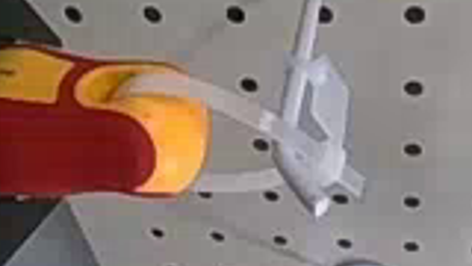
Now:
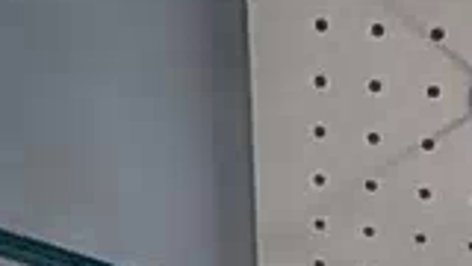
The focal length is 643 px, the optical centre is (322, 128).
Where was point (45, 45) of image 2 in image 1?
out of view
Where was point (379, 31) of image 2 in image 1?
out of view
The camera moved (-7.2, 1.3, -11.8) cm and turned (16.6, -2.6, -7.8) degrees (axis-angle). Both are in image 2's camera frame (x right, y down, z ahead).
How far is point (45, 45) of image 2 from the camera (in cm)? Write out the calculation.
Same point in image 1: out of view, so can't triangulate
Estimated depth ≈ 40.9 cm
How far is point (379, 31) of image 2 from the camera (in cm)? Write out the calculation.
Same point in image 1: out of view, so can't triangulate
Estimated depth ≈ 31.4 cm
